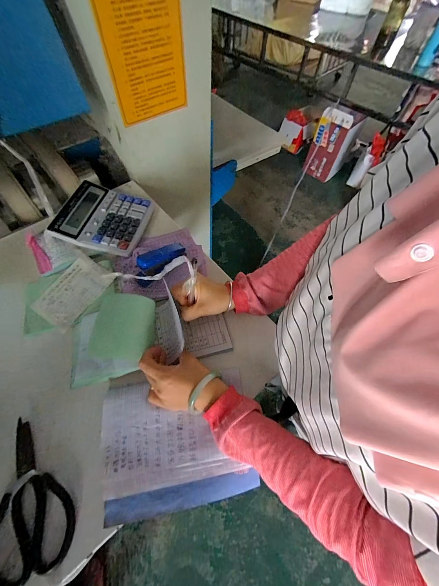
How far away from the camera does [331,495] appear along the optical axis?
25.0cm

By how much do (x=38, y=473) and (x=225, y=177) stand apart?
1061 mm

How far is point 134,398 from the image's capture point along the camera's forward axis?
366 mm

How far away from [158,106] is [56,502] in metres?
0.701

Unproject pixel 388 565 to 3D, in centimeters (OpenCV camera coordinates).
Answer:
(13.8, 22.2, 19.8)

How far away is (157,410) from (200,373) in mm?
92

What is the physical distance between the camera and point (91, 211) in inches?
20.20

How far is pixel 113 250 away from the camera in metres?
0.472

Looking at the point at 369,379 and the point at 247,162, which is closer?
the point at 369,379

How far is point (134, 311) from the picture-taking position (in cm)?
40.5

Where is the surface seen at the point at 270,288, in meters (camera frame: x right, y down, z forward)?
(0.084, -0.007, 0.403)

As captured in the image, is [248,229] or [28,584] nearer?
[28,584]

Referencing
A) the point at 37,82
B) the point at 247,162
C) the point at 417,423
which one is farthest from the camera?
the point at 247,162

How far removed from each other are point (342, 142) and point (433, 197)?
2.073 m

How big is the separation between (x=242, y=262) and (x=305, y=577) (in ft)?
4.845

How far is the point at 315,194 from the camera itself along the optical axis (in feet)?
6.285

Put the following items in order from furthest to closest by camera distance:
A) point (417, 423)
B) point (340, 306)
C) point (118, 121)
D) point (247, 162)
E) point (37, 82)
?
point (247, 162) → point (118, 121) → point (37, 82) → point (340, 306) → point (417, 423)

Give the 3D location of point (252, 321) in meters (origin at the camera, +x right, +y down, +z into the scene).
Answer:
(0.059, 0.051, 0.438)

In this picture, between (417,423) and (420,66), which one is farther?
(420,66)

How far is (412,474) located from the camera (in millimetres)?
146

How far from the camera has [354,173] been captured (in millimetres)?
1716

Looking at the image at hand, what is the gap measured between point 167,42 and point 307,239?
453mm

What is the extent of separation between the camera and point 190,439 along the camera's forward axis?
351 millimetres
